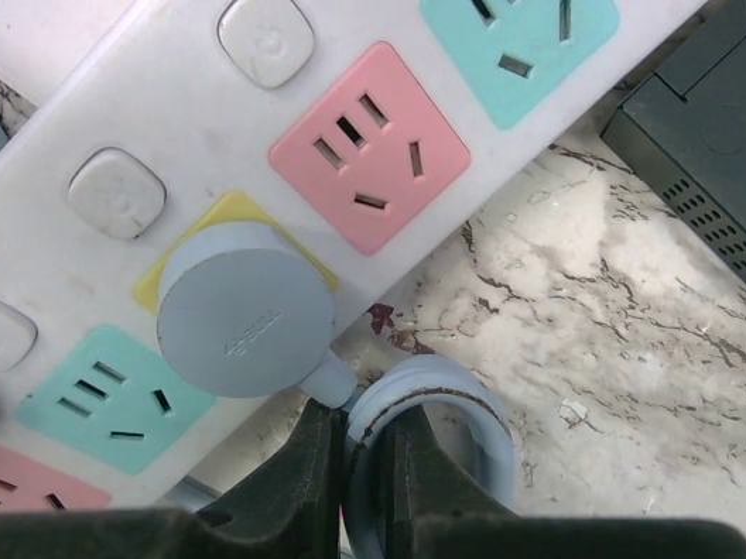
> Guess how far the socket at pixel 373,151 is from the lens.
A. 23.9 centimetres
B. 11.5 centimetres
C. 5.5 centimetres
B.
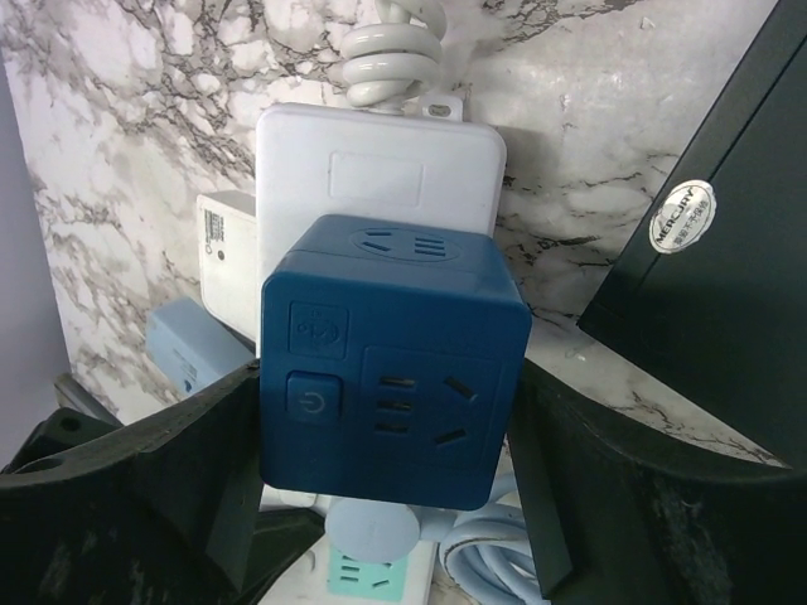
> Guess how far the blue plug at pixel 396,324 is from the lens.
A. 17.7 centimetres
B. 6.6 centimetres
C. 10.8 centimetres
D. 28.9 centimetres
C.
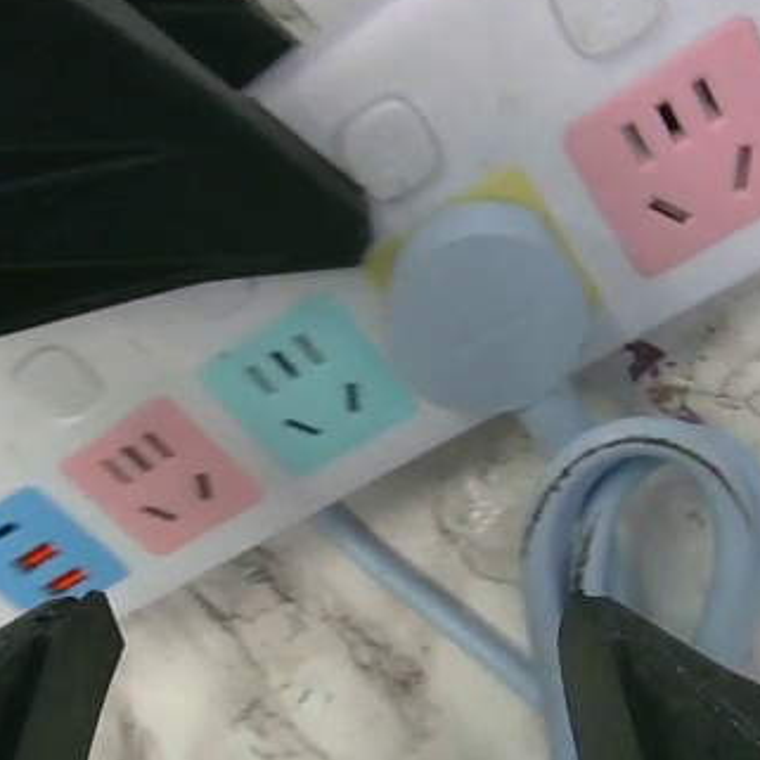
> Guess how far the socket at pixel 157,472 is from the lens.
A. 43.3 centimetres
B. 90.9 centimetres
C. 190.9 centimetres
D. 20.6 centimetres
D.
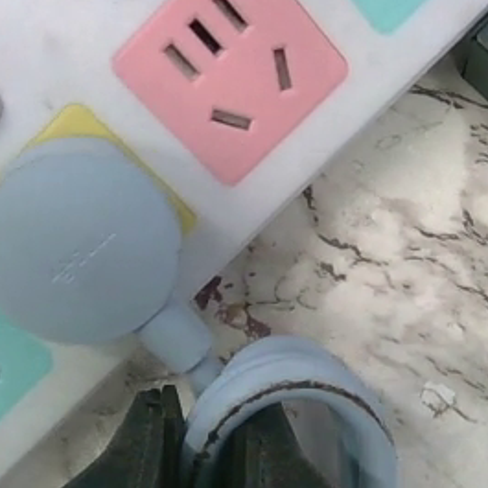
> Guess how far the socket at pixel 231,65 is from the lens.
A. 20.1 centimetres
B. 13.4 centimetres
B.
